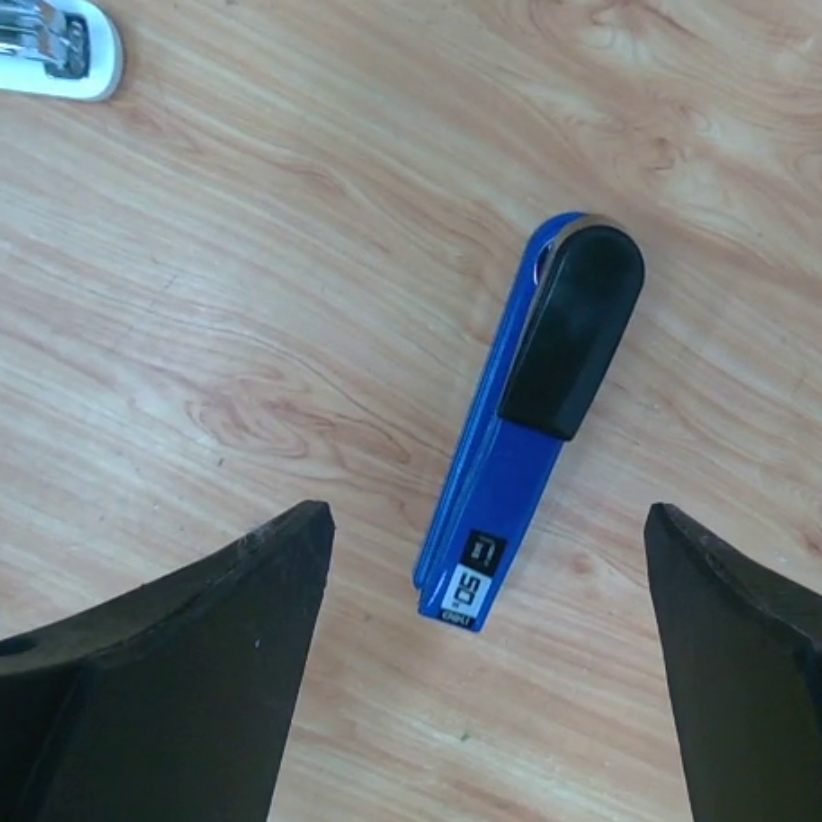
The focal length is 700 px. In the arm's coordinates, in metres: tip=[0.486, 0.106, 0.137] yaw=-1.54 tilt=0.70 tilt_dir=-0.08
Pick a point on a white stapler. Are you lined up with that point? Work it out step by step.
White stapler: pixel (27, 45)
Going straight down, the gripper lands at: (473, 447)
Error right in the picture ≈ -0.137 m
Error up in the picture ≈ 0.125 m
Picture right, in the arm's axes = (cos(yaw), sin(yaw)) = (cos(-1.54), sin(-1.54)) = (0.031, -1.000)
Picture up, in the arm's axes = (-sin(yaw), cos(yaw)) = (1.000, 0.031)
Move = error right × picture right + error up × picture up = -0.137 × (0.031, -1.000) + 0.125 × (1.000, 0.031) = (0.121, 0.141) m
Target = tip + move = (0.486, 0.106) + (0.121, 0.141) = (0.607, 0.247) m
Length of the move = √(0.121² + 0.141²) = 0.186 m
Lined up (within 0.02 m)? 0.186 ≥ 0.02, so no
